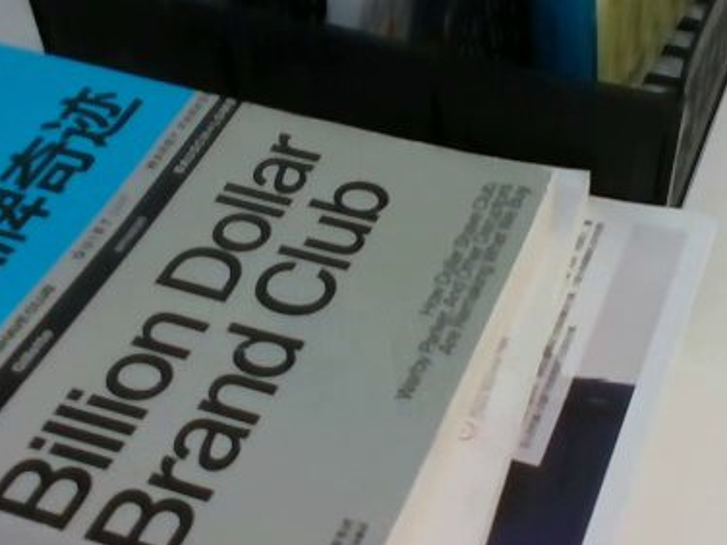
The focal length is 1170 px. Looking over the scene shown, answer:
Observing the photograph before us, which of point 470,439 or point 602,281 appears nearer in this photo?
point 470,439

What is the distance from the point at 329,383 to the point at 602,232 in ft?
0.426

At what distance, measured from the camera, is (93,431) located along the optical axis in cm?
30.3

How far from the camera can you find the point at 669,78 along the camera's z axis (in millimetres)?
524

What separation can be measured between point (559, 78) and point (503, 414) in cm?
11.9

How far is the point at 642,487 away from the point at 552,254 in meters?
0.083

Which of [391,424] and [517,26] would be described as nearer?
[391,424]

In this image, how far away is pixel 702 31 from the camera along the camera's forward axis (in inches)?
14.86

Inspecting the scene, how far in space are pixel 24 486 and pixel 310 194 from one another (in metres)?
0.123

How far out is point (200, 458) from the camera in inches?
11.63

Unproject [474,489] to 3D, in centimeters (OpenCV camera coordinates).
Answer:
(3.0, 5.9, 31.4)

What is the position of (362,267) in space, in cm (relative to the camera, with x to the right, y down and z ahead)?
(0.0, -0.1, 34.0)

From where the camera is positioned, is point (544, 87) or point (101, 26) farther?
point (101, 26)

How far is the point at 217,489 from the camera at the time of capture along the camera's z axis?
288 millimetres

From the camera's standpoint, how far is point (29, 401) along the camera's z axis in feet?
1.024

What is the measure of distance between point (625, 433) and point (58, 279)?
0.553 feet

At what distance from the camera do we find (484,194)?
1.175 feet

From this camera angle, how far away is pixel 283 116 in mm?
389

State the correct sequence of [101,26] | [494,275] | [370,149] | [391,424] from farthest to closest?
[101,26], [370,149], [494,275], [391,424]

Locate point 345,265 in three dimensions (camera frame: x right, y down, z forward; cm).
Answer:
(-0.5, -0.2, 34.1)

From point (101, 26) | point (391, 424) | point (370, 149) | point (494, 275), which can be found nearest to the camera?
point (391, 424)

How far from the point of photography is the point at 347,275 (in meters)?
0.339

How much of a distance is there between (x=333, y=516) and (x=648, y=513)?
0.134 m
